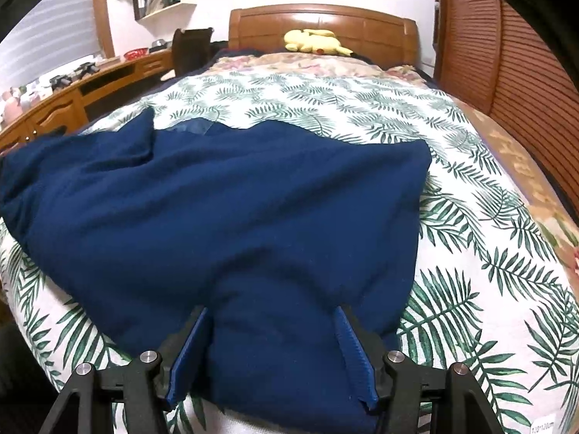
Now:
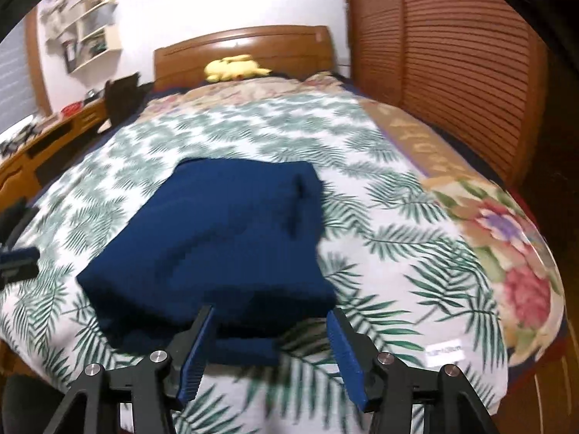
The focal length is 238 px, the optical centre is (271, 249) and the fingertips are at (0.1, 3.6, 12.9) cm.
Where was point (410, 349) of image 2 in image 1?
[519, 423]
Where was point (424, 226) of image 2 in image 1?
[538, 262]
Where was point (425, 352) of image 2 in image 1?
[531, 428]
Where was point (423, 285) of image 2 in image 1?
[539, 340]
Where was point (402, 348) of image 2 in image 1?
[512, 421]
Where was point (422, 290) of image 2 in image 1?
[538, 346]
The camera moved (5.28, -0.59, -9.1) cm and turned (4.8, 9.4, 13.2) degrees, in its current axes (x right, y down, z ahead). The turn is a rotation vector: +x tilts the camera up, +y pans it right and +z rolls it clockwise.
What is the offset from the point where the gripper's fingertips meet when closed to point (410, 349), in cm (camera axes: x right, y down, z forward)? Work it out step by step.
In image 1: (519, 423)
Lens distortion: too large to triangulate
Depth by eye ≈ 15.6 cm
Right of the camera ≈ 11.3 cm
Down from the camera ≈ 8.2 cm
From the fingertips = (right, down, depth) - fingertips = (11.3, 8.2, 15.6) - (0.1, 3.6, 12.9) = (11.2, 4.6, 2.7) cm
Between the fingers? no
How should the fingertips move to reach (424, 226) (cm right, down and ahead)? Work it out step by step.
In image 1: (538, 262)
Lens distortion: too large to triangulate
Depth by eye ≈ 25.6 cm
Right of the camera ≈ 19.6 cm
Down from the camera ≈ -2.9 cm
From the fingertips = (right, down, depth) - fingertips = (19.6, -2.9, 25.6) - (0.1, 3.6, 12.9) = (19.5, -6.5, 12.7) cm
Between the fingers? no
